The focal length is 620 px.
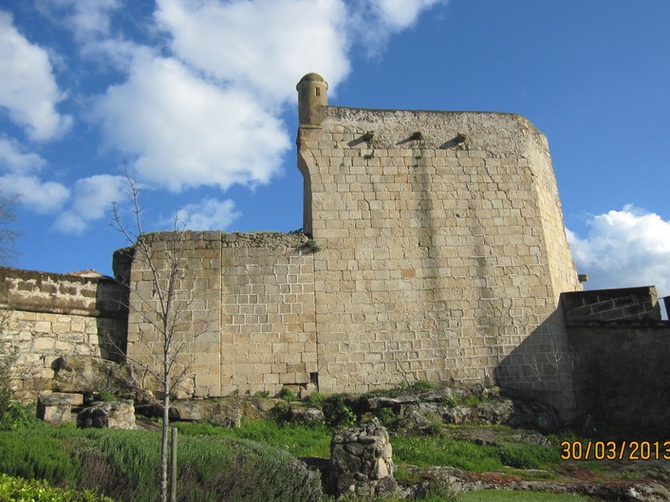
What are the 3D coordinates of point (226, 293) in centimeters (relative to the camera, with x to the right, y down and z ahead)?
(-258, 101, 1479)

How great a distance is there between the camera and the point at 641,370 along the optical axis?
14263mm

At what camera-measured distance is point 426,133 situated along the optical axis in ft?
55.2

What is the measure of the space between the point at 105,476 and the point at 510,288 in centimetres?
1092

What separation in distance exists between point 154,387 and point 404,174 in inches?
319

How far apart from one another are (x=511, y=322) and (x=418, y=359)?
2.53m

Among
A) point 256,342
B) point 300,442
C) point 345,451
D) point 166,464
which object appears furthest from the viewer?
point 256,342

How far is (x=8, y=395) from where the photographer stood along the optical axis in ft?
35.9

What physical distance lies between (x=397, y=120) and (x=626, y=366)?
27.6 ft

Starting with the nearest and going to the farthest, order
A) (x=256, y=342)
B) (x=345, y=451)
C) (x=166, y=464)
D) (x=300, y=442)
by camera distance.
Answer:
(x=166, y=464) → (x=345, y=451) → (x=300, y=442) → (x=256, y=342)

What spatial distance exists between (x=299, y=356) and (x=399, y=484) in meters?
5.50

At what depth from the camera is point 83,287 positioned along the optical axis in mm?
14355

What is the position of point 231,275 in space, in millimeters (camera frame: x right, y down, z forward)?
(-2488, 589, 14932)

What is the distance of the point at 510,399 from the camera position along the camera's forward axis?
47.0 ft

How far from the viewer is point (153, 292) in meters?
14.2

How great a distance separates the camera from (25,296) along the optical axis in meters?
13.5

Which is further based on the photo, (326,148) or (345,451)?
(326,148)

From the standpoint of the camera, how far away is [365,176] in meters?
16.1

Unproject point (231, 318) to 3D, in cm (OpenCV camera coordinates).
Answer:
(-243, 158, 1461)

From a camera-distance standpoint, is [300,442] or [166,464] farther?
[300,442]

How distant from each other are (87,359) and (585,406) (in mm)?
11481

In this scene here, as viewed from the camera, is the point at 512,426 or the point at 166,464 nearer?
the point at 166,464

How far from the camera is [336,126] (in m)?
16.5
